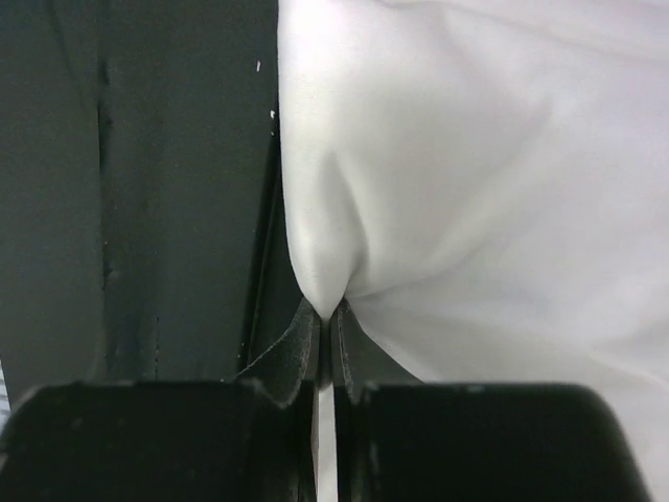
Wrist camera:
From where the picture was taken, the black rail at (136, 209) is about 15.3 centimeters away.
As the crow flies, the black rail at (136, 209) to pixel (523, 223) is 14.3 centimeters.
The direct distance between pixel (169, 157) and pixel (336, 98) works out to 6.2 centimeters.
Straight-line distance, pixel (481, 486) to pixel (77, 228): 17.2 centimeters.
